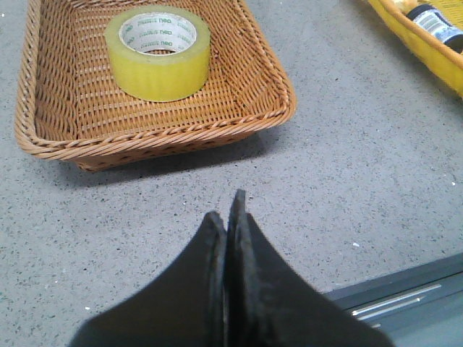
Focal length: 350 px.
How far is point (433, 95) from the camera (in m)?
0.453
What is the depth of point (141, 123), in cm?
37.1
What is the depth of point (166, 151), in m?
0.330
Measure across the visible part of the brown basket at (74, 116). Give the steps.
Actual size ≈ 24.4 cm
Opposite edges: (19, 85), (291, 85)
Apparent size = 291 - 19 = 272 px
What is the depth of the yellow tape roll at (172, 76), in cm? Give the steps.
Actual size ≈ 10.3 cm
Opposite edges: (108, 53), (209, 53)
Apparent size = 209 - 108 = 101 px
Distance from the camera = focal length * actual size / apparent size = 350 * 10.3 / 101 = 35.7 cm
